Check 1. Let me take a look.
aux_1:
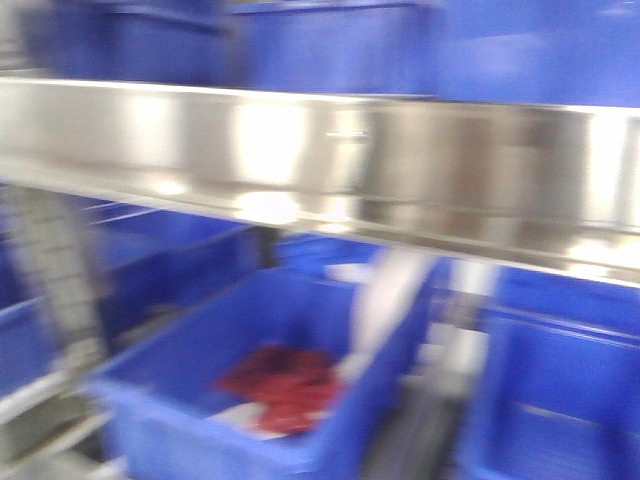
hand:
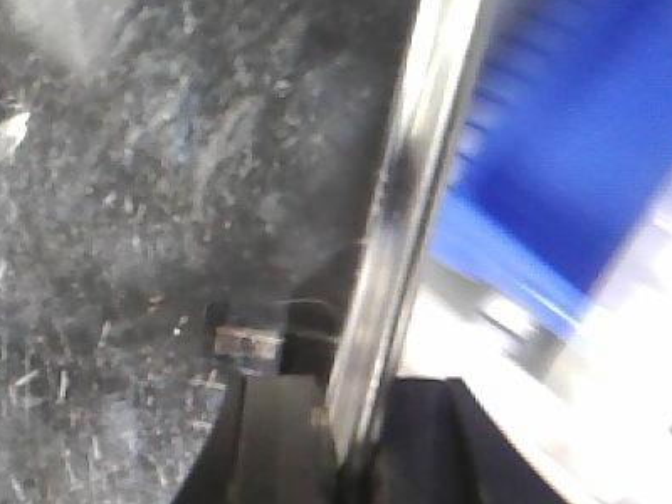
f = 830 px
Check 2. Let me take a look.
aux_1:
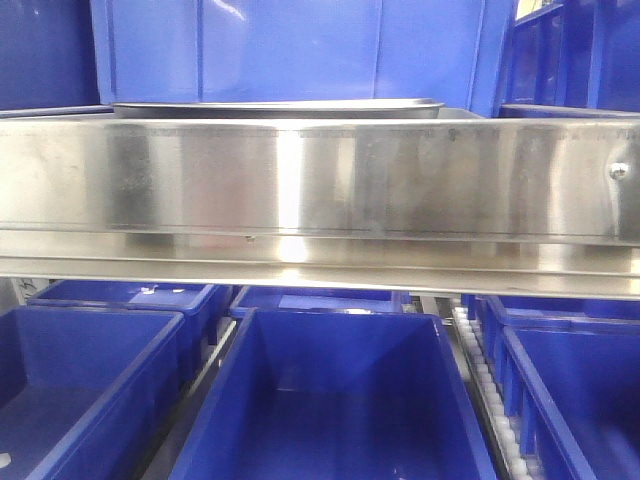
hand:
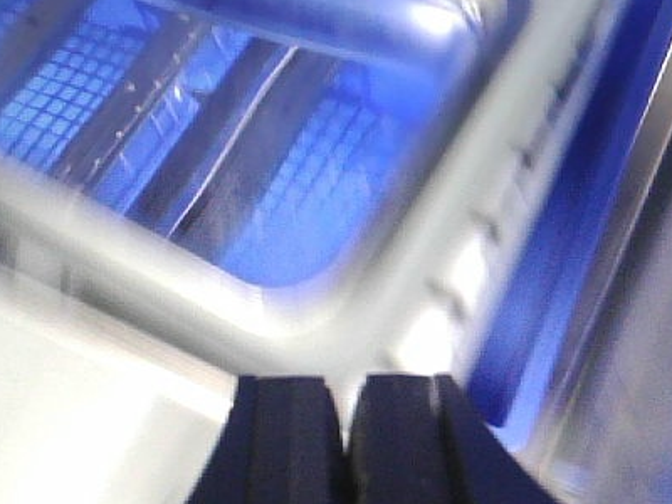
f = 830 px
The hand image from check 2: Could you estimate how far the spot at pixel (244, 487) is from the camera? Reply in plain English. About 9.3 centimetres.
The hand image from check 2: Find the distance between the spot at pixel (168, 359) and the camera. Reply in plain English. I'd say 31.0 centimetres.
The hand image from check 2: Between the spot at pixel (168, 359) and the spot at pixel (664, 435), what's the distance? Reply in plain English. Approximately 17.6 centimetres.
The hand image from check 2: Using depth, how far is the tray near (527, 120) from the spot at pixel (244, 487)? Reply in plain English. They're about 25.4 centimetres apart.
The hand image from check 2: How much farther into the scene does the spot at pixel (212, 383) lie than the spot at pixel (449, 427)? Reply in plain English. The gap is 20.1 centimetres.
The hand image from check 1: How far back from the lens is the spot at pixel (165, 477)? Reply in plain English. Looks like 15.7 centimetres.
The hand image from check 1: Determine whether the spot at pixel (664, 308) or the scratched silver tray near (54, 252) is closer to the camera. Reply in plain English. Should be the scratched silver tray near (54, 252).
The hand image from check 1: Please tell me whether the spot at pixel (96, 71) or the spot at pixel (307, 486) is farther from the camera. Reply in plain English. My answer is the spot at pixel (96, 71).
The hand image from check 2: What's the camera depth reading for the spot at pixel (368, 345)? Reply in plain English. Roughly 28.2 centimetres from the viewpoint.
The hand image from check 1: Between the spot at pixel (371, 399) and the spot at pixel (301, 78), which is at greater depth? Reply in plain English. The spot at pixel (301, 78), I'd say.
